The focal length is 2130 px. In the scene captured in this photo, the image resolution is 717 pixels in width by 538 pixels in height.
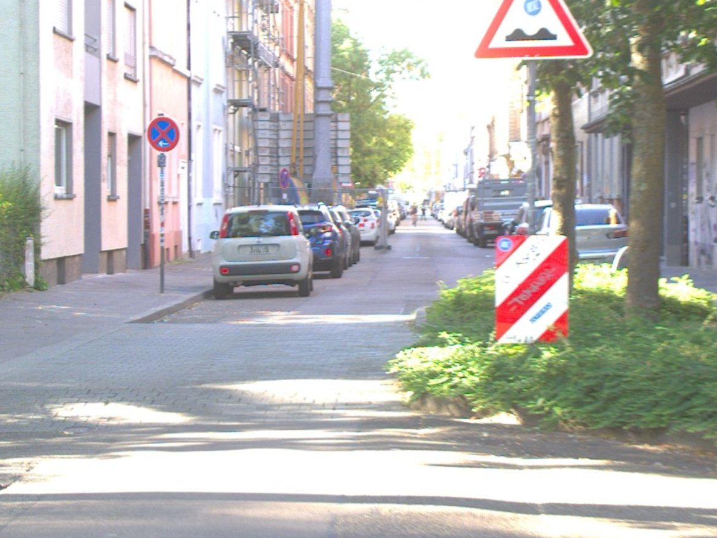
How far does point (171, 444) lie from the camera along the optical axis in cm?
1418

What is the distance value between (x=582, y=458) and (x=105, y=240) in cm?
2612

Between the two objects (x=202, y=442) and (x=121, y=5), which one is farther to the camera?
(x=121, y=5)

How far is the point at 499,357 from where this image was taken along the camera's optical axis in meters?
15.4

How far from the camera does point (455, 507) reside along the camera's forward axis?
35.5 ft

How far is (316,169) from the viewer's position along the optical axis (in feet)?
227

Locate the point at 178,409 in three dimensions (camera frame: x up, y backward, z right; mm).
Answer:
(-1039, -15800, -1338)

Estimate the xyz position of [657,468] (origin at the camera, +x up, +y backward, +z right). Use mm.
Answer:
(-1179, -12741, 1773)

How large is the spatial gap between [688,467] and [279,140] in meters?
56.7

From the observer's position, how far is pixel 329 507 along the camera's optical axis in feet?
35.5

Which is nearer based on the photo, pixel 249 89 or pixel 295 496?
pixel 295 496

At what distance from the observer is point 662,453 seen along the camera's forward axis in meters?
13.4

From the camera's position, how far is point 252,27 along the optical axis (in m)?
68.9

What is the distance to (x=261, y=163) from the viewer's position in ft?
239

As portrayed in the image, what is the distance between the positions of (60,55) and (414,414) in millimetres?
19839

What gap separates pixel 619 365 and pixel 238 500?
4062mm

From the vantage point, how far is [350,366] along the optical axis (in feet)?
61.7

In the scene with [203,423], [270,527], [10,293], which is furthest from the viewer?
[10,293]

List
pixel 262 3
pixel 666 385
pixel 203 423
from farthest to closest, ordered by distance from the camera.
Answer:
pixel 262 3, pixel 203 423, pixel 666 385

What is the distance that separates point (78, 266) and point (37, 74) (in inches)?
151

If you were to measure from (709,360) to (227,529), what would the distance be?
4.88 metres

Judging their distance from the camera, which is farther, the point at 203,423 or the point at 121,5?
the point at 121,5

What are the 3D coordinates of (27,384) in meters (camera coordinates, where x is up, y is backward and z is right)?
(-0.93, -17.16, -2.68)
